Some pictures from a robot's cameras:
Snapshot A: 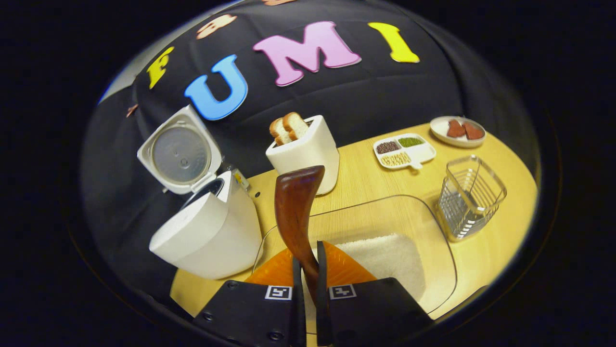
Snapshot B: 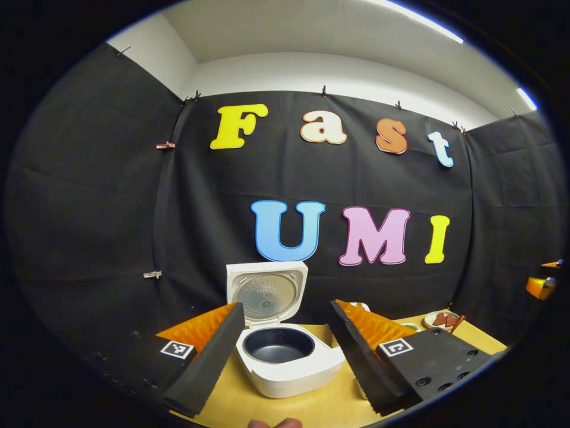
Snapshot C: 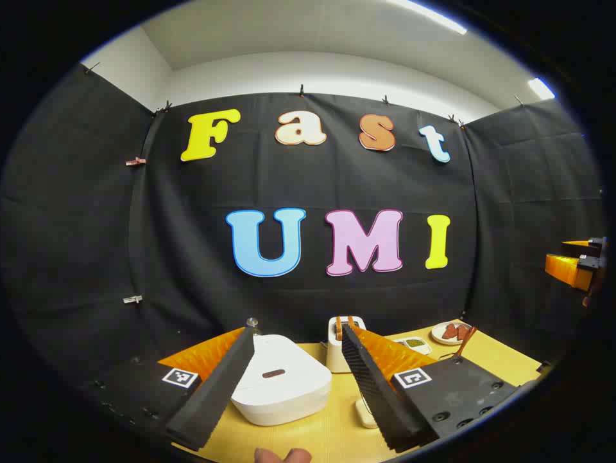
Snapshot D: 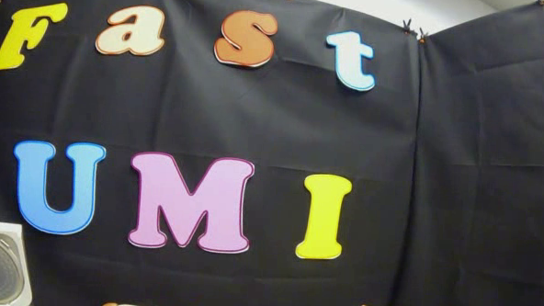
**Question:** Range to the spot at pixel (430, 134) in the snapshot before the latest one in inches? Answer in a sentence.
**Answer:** The depth of the spot at pixel (430, 134) in the snapshot before the latest one is 34.7 inches.

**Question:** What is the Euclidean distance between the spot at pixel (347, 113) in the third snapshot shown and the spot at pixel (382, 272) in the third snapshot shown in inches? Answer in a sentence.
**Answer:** The 3D distance between the spot at pixel (347, 113) in the third snapshot shown and the spot at pixel (382, 272) in the third snapshot shown comes to 34.4 inches.

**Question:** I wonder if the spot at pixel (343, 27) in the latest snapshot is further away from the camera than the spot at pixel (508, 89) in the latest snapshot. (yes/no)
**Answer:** yes

